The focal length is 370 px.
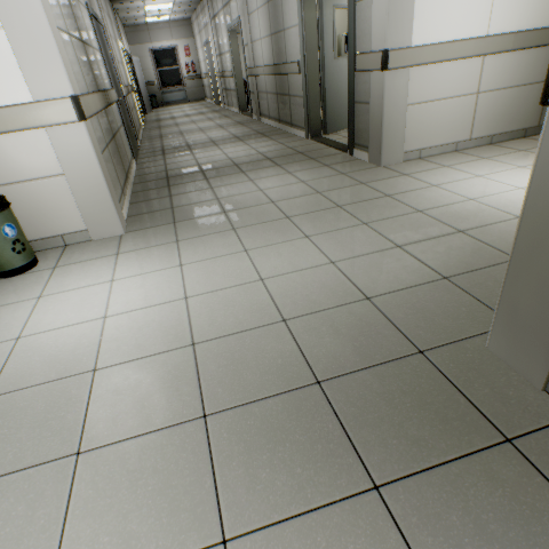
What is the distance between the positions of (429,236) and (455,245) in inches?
8.6

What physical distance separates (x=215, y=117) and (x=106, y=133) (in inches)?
321

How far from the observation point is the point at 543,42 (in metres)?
4.37

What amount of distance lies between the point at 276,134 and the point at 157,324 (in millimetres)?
6236

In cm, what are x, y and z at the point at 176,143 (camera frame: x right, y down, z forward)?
(-208, -274, 804)

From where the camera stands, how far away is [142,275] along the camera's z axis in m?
2.68

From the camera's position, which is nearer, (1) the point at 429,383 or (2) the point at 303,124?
(1) the point at 429,383

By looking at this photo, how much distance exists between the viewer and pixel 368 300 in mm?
2064

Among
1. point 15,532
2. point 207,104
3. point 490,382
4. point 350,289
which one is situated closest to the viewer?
point 15,532

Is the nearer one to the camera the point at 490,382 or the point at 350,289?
the point at 490,382

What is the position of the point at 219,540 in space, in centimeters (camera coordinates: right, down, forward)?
(-17, 80, 104)

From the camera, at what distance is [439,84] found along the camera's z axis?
429 cm

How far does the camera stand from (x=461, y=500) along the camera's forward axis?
106 cm

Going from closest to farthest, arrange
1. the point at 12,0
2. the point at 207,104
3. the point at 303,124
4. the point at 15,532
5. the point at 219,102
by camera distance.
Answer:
1. the point at 15,532
2. the point at 12,0
3. the point at 303,124
4. the point at 219,102
5. the point at 207,104

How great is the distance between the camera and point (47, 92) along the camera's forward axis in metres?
2.90

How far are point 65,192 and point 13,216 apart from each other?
0.48 metres

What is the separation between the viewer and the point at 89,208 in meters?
3.32

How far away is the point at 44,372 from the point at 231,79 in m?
12.1

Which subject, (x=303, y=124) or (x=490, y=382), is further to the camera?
(x=303, y=124)

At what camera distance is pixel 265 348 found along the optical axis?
5.90 feet

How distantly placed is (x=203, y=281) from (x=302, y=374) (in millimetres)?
1137

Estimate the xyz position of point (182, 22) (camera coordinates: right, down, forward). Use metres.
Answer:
(-4.25, -11.54, 17.96)

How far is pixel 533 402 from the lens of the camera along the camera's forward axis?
1347mm
